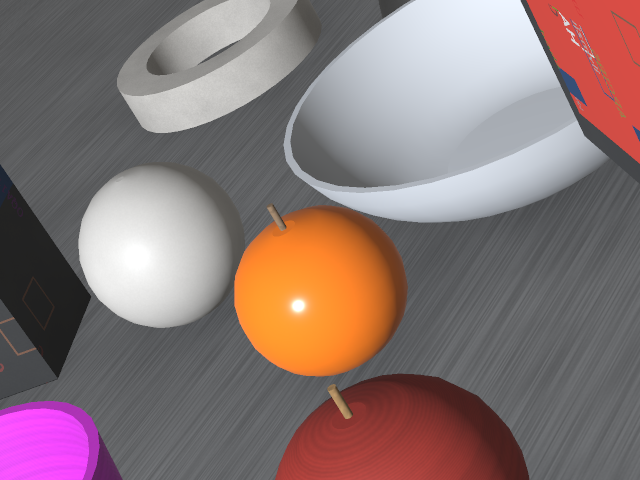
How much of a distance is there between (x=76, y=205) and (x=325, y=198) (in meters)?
0.18

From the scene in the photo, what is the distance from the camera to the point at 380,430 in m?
0.41

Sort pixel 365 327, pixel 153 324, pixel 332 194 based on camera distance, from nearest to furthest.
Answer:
pixel 365 327 → pixel 332 194 → pixel 153 324

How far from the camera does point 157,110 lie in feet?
2.68

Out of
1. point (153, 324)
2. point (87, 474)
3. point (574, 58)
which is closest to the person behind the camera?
point (574, 58)

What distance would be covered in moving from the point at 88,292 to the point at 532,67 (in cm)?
22.0

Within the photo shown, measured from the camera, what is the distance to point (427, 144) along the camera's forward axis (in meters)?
0.66

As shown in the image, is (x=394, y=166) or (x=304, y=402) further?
(x=394, y=166)

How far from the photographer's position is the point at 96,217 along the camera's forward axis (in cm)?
61.3

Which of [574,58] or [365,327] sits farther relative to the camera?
[365,327]

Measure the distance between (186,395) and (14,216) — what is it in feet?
0.42

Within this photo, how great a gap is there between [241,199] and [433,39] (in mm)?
114

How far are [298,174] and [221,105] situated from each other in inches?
8.61

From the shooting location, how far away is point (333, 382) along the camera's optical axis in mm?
556

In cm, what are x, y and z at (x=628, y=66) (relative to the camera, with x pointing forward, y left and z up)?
(31.3, -6.1, 3.5)

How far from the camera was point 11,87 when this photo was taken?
3.349 feet

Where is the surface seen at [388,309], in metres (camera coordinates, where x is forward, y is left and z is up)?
(0.535, -0.023, -0.024)

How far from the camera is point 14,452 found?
440mm

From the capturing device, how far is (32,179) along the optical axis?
86.5 cm

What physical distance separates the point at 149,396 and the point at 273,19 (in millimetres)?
272

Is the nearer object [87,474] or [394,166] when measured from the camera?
[87,474]

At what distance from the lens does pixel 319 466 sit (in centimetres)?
40.7

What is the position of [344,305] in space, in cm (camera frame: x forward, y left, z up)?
(52.4, -0.8, -2.2)
